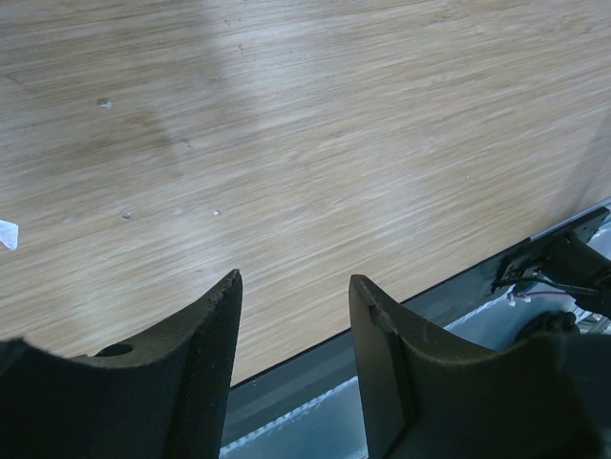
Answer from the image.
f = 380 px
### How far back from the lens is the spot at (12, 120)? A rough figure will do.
13 cm

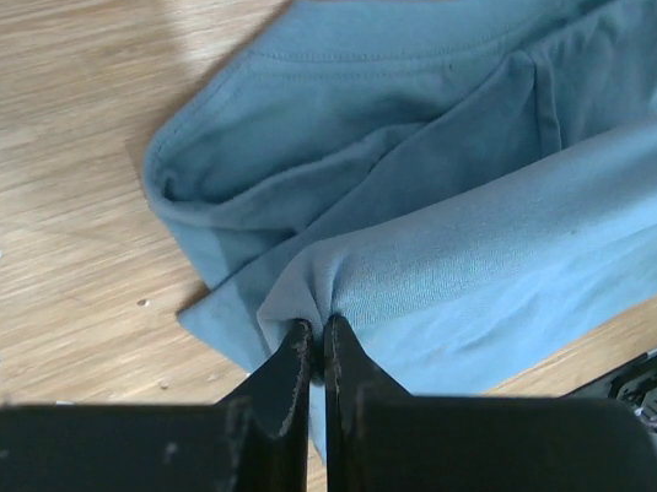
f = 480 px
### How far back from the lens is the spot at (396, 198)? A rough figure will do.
22 cm

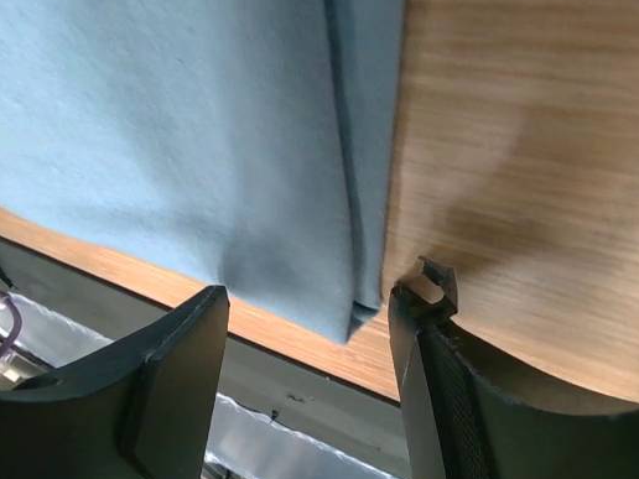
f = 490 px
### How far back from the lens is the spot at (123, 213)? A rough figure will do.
15 cm

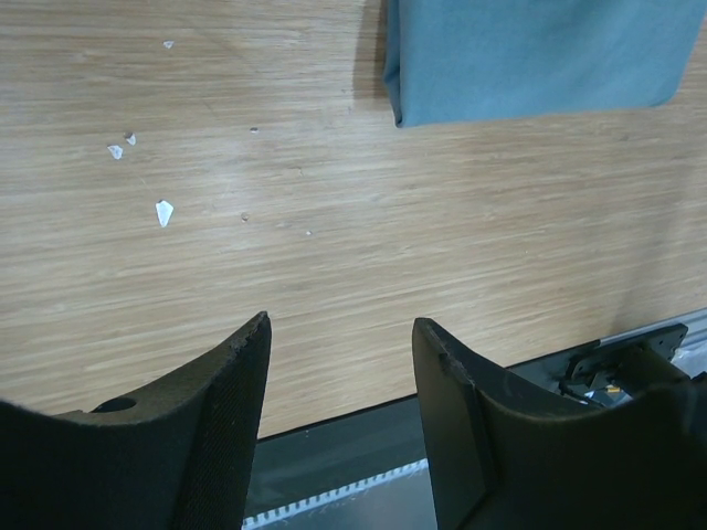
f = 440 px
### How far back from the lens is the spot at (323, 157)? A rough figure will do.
27 cm

